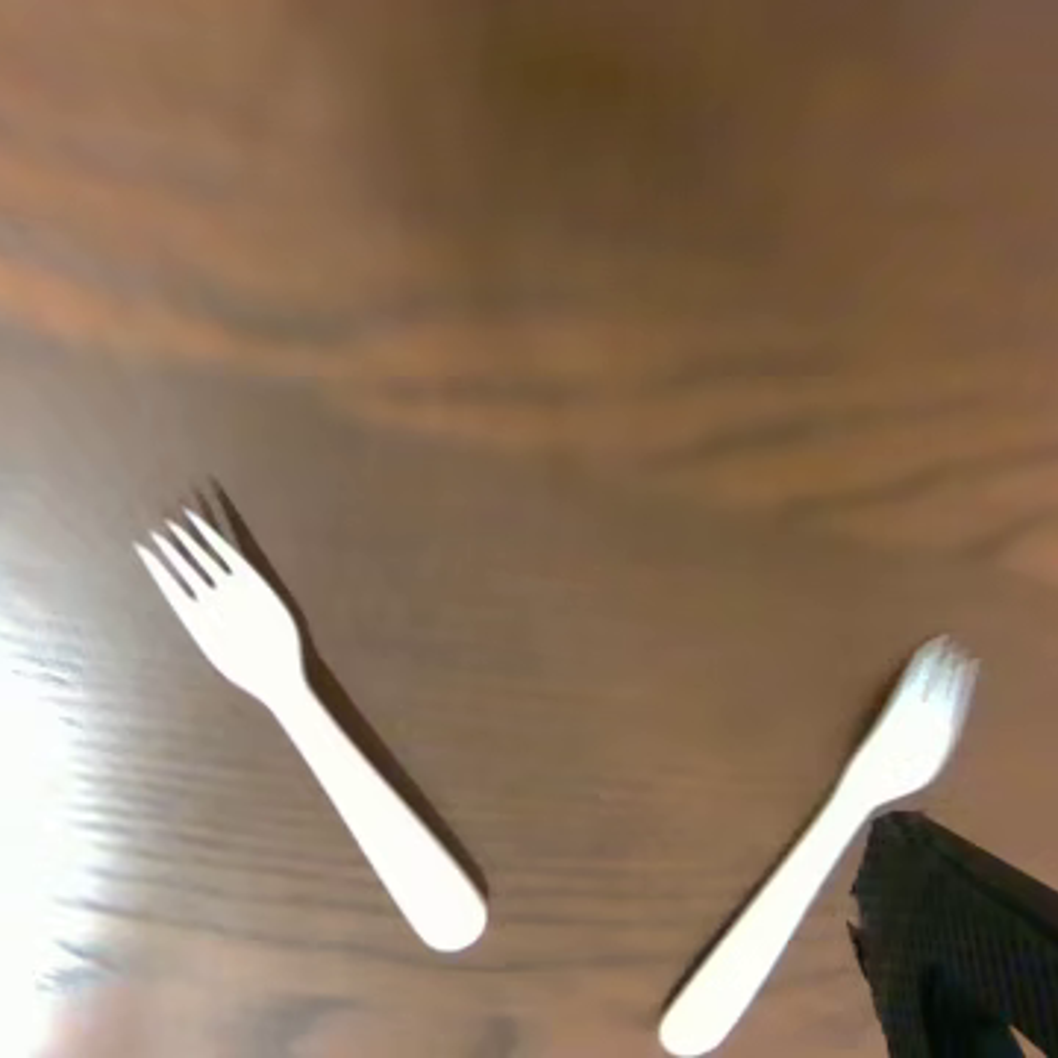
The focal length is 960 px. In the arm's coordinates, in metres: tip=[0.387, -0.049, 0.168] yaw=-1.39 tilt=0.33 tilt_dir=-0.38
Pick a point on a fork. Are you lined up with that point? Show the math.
Fork: at (230, 612)
Going straight down, the gripper lands at: (290, 554)
Error right in the image ~ -0.017 m
Error up in the image ~ -0.016 m
Image right, in the arm's axes = (cos(yaw), sin(yaw)) = (cos(-1.39), sin(-1.39)) = (0.180, -0.984)
Image up, in the arm's axes = (-sin(yaw), cos(yaw)) = (0.984, 0.180)
Move = error right * image right + error up * image up = -0.017 * (0.180, -0.984) + (-0.016) * (0.984, 0.180) = (-0.019, 0.014) m
Goal = tip + move = (0.387, -0.049) + (-0.019, 0.014) = (0.368, -0.035) m
Length of the move = sqrt((-0.019)**2 + 0.014**2) = 0.024 m
Lined up (within 0.02 m)? 0.024 >= 0.02, so no
